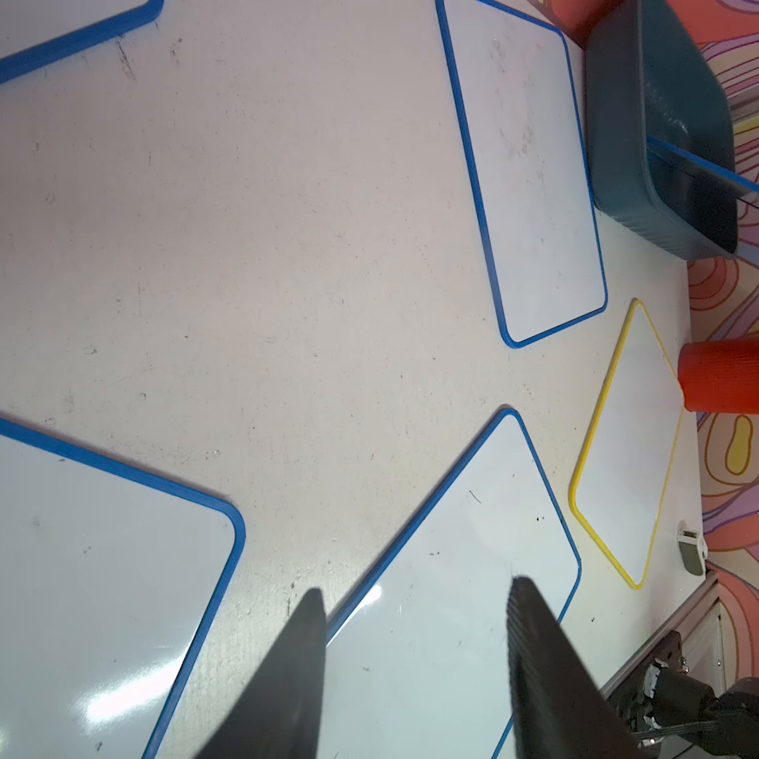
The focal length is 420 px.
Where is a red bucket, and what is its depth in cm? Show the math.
Pixel: (756, 372)
Edge pixels: (750, 335), (750, 413)
Apparent size = 413 - 335 = 78 px
Real size ≈ 10.6 cm
Depth = focal length × real size / apparent size = 420 × 10.6 / 78 = 57.1 cm
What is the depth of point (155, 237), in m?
0.215
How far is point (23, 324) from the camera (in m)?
0.182
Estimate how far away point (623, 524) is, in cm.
51.9
